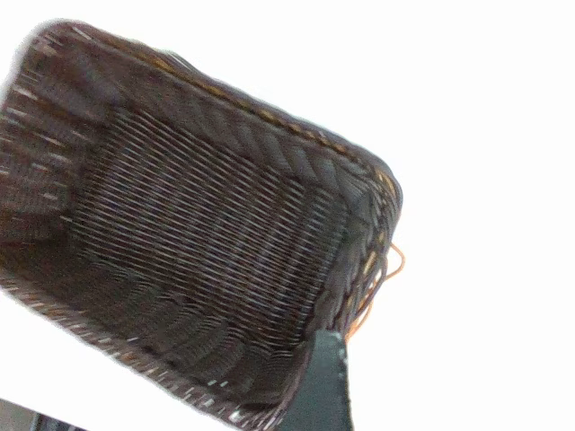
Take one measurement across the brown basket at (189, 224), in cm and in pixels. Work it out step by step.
Real size: about 20.2 cm
Opposite edges: (110, 353), (240, 91)
Apparent size = sqrt((240 - 110)^2 + (353 - 91)^2) = 292 px
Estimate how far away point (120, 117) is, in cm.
49.7
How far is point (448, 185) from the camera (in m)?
0.47
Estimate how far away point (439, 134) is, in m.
0.47
